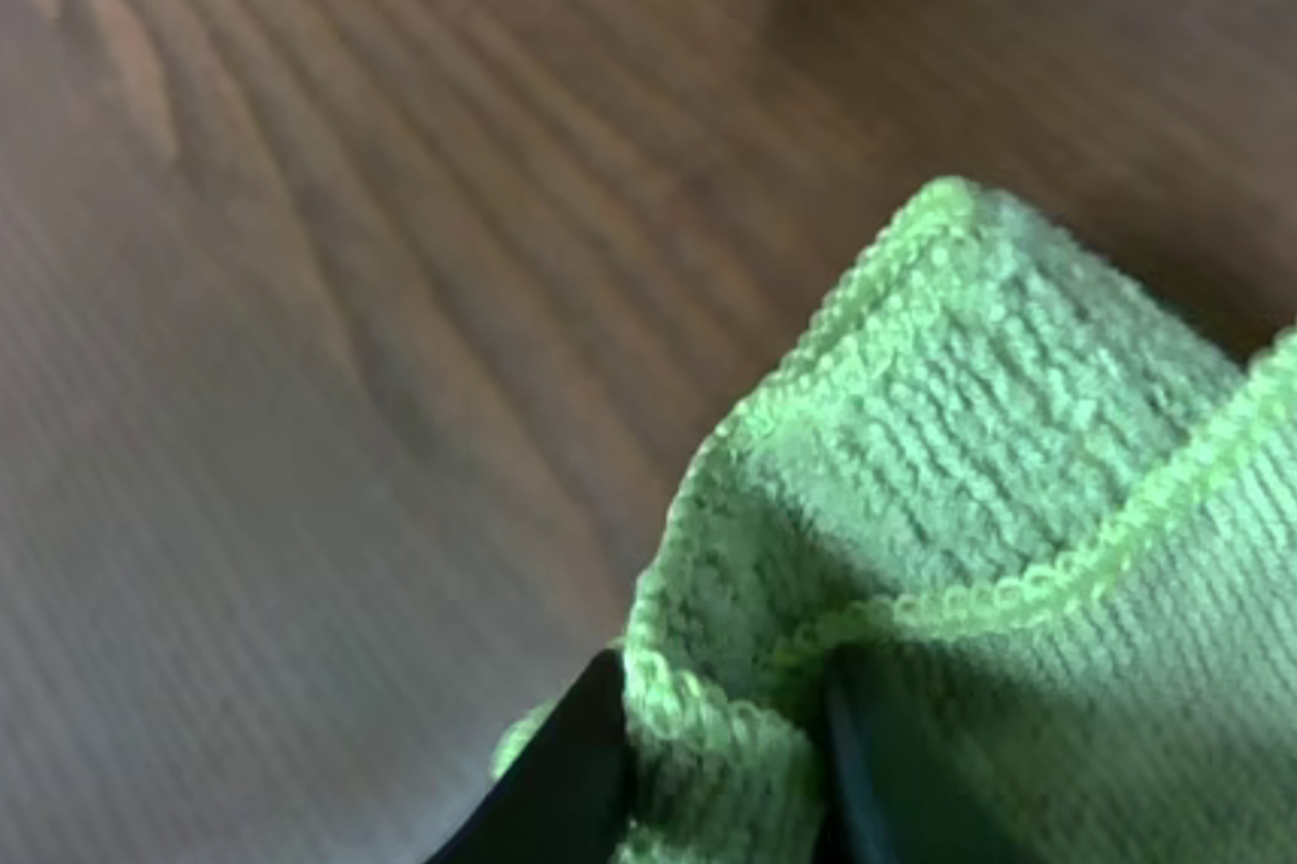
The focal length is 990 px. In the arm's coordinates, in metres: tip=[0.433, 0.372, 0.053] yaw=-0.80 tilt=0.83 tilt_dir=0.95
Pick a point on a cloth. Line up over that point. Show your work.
Cloth: pixel (1268, 601)
Going straight down, the gripper lands at: (716, 726)
Error right in the picture ~ 0.062 m
Error up in the picture ~ 0.015 m
Picture right, in the arm's axes = (cos(yaw), sin(yaw)) = (cos(-0.80), sin(-0.80)) = (0.697, -0.717)
Picture up, in the arm's axes = (-sin(yaw), cos(yaw)) = (0.717, 0.697)
Move = error right * picture right + error up * picture up = 0.062 * (0.697, -0.717) + 0.015 * (0.717, 0.697) = (0.054, -0.034) m
Goal = tip + move = (0.433, 0.372) + (0.054, -0.034) = (0.487, 0.338) m
Length of the move = sqrt(0.054**2 + (-0.034)**2) = 0.064 m
Lined up before moving (within 0.02 m)? 0.064 >= 0.02, so no
